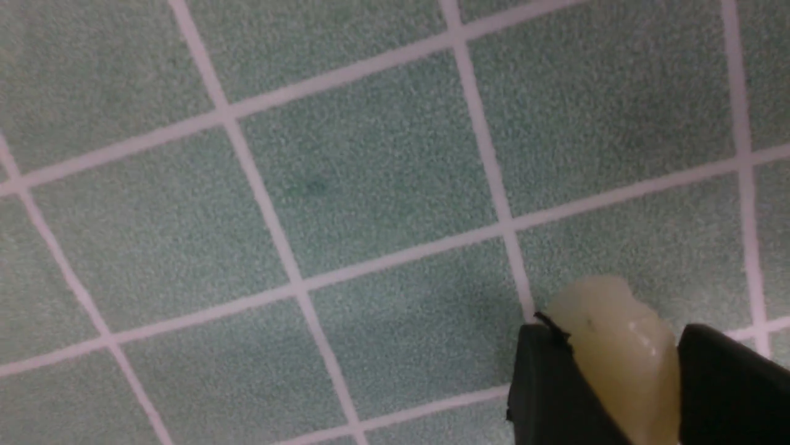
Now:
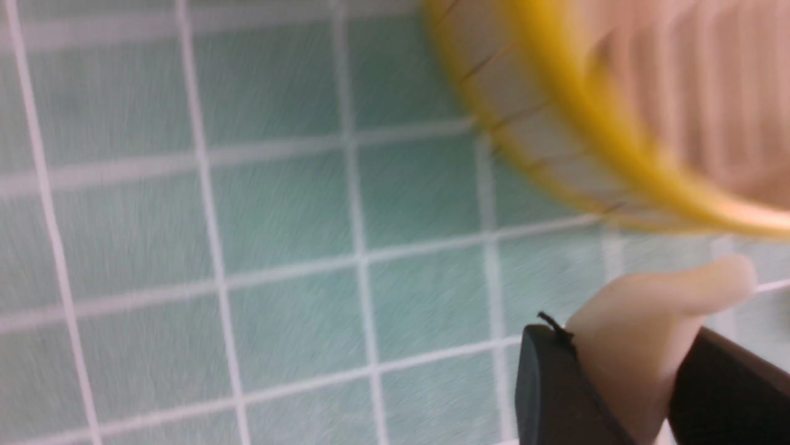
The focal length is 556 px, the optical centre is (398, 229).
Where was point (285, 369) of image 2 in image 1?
out of view
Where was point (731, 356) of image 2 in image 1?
on the gripper
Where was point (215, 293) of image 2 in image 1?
hidden
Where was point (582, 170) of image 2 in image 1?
out of view
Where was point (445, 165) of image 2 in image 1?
out of view
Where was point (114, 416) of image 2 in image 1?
out of view
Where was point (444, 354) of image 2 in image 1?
out of view
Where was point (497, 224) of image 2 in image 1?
out of view
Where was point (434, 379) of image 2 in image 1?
out of view
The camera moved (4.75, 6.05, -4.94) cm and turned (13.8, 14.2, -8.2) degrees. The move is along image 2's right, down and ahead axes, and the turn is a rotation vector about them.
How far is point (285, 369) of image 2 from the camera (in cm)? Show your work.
Same point in image 1: out of view, so can't triangulate
Depth by eye ≈ 18.7 cm
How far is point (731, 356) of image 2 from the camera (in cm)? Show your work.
Same point in image 1: it moves with the camera, so can't triangulate
Depth by eye ≈ 9.8 cm
